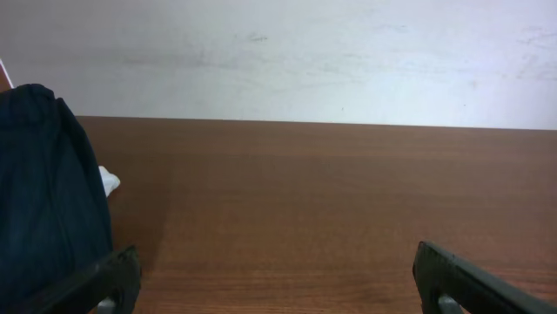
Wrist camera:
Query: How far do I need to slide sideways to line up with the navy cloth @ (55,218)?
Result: Left: 18.7 centimeters.
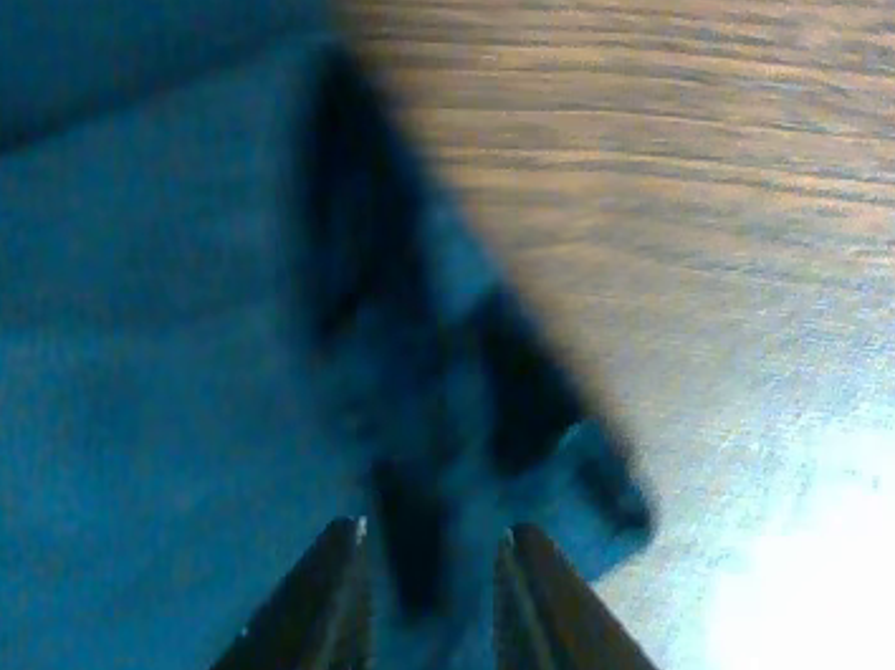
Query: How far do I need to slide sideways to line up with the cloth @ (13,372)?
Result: Left: 8.4 centimeters.
